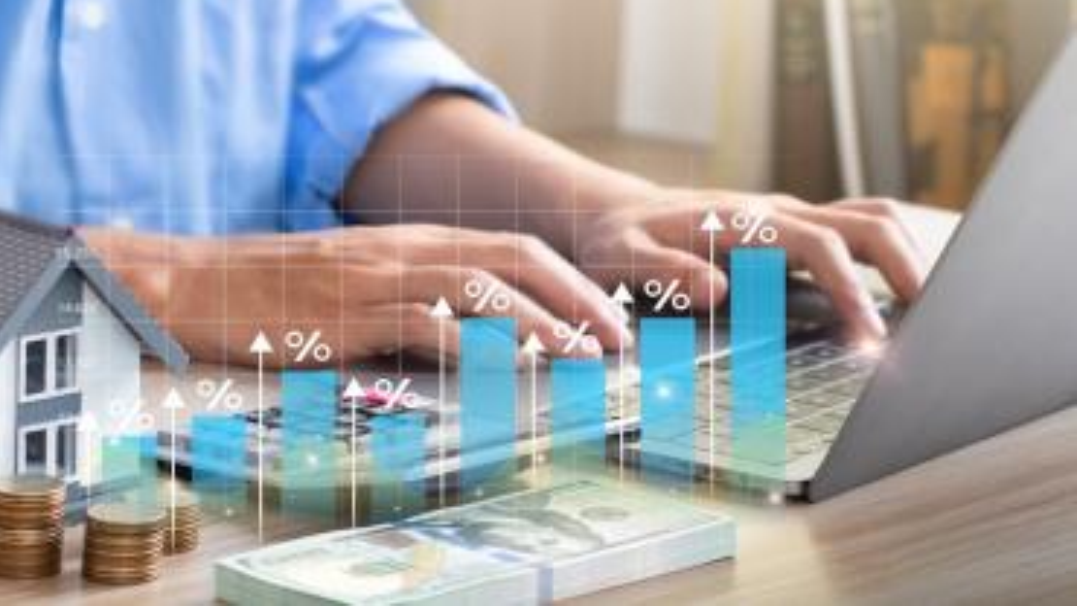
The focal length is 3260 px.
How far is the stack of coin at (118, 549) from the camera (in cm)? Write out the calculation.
Edge pixels: (82, 543), (163, 543)
Real size ~ 2.4 cm
Apparent size = 163 - 82 = 81 px
Distance = focal length * real size / apparent size = 3260 * 2.4 / 81 = 96.6 cm
